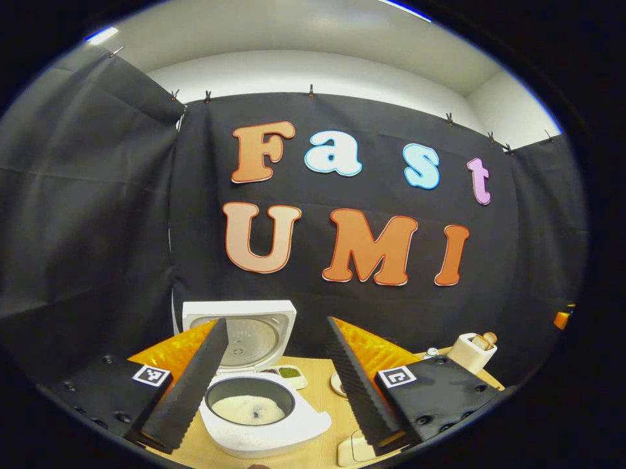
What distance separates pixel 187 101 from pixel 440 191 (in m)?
1.343

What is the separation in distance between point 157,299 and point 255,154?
2.722 ft

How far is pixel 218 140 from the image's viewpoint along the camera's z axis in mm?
752

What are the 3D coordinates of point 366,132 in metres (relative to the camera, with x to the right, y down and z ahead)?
(0.241, -0.476, 0.755)

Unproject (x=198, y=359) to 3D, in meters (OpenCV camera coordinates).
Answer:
(-0.058, 0.079, 0.081)

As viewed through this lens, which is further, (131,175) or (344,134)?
(344,134)

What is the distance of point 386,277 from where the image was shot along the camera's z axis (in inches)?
29.77

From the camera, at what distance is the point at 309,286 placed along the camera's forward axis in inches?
30.09

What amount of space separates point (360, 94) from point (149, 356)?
116.2 cm

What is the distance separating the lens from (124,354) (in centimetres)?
41.8

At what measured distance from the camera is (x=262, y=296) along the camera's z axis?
76.9cm

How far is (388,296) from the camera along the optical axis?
0.758 meters

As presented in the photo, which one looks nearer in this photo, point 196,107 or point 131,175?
point 131,175

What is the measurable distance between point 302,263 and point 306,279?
7.3 cm

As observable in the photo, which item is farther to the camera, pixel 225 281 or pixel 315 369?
pixel 225 281

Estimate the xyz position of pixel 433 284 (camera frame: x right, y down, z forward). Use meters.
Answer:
(0.523, 0.235, 0.752)

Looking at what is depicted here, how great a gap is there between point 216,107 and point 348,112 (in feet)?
2.050

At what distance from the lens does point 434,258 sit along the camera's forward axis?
29.55 inches

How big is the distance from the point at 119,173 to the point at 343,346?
2.641 feet

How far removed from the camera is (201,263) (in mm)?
778

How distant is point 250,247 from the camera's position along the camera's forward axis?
0.765 meters
